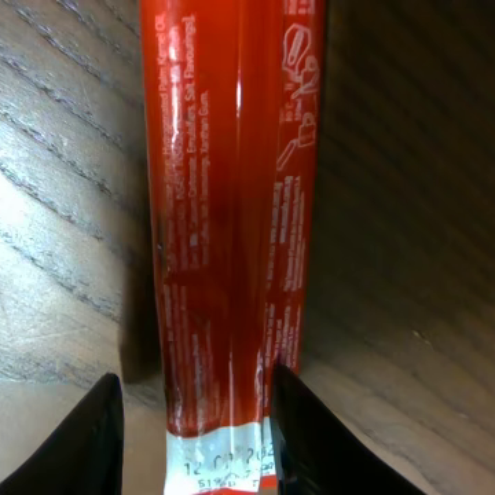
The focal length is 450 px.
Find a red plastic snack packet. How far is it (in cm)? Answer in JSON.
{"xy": [233, 52], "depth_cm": 6.7}
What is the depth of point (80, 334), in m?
0.097
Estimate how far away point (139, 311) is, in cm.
9.5
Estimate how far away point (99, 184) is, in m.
0.083
